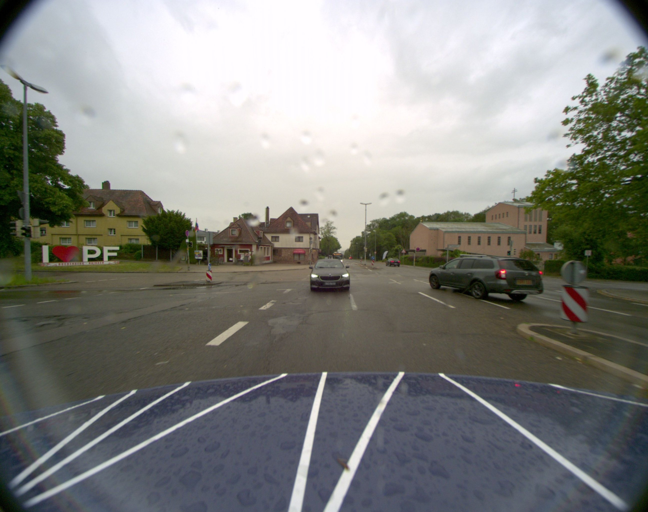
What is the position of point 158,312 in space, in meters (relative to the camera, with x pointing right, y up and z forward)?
(-5.20, -1.68, 7.08)

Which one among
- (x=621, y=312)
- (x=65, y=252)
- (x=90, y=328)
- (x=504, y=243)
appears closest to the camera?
(x=90, y=328)

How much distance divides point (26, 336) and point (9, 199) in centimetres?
2487

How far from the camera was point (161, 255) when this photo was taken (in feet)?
96.3

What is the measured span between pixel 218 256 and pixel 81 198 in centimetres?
1501

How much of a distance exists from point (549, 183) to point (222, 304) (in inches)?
684

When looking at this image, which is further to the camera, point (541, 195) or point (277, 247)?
point (277, 247)

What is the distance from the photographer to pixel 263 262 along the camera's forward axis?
124ft

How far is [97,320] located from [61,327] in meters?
0.78

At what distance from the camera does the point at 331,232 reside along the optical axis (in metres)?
66.1

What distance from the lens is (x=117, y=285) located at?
42.0ft

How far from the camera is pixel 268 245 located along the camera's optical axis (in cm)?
4098

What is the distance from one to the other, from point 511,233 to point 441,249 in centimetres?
1950

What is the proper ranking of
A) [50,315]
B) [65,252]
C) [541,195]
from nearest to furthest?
[50,315]
[541,195]
[65,252]

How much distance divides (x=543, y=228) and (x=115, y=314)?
84.7 meters

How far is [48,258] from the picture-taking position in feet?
63.3

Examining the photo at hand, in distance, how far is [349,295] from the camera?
31.6 feet

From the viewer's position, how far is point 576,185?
11.6 meters

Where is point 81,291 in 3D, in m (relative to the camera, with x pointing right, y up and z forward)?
(-11.48, -1.57, 10.72)

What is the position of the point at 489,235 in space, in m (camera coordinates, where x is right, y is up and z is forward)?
(42.07, 5.80, 58.38)

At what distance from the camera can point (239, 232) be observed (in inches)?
1396

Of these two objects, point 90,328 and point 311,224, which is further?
point 311,224

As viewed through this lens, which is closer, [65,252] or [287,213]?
[65,252]
